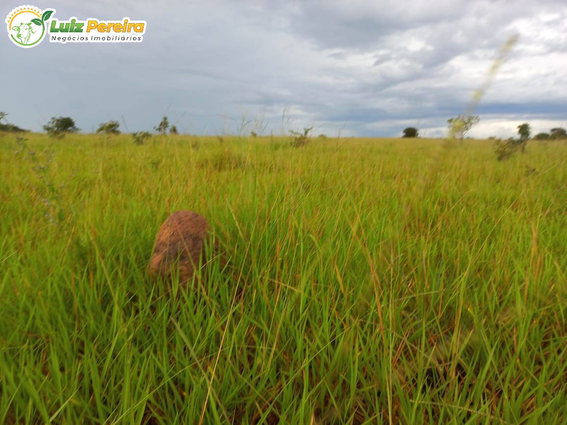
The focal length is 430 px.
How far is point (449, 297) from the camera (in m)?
2.808
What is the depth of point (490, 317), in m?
2.723
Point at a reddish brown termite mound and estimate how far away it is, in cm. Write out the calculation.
Location: (180, 246)
Endpoints: (165, 279), (194, 212)
Size in pixels = sqrt((194 - 165)^2 + (279 - 212)^2) = 73 px
Physical size: about 50.0 cm
Distance from the camera = focal length * physical size / size in pixels = 430 * 50.0 / 73 = 294.5 cm
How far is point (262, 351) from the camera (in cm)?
239.3
